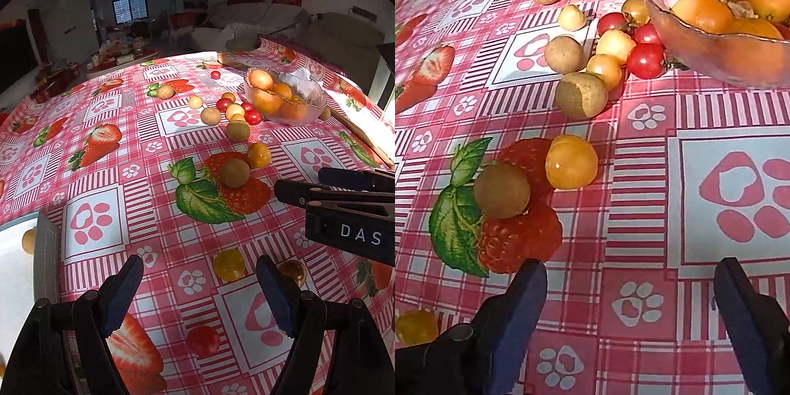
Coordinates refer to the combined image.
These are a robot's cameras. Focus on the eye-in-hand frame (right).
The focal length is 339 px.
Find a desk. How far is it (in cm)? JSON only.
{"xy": [753, 189], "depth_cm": 14.0}
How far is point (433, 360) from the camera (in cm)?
6.1
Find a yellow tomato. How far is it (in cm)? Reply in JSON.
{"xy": [571, 162], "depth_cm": 14.3}
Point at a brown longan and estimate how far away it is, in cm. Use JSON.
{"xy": [502, 190], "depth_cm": 14.2}
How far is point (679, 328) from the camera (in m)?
0.117
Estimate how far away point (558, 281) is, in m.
0.136
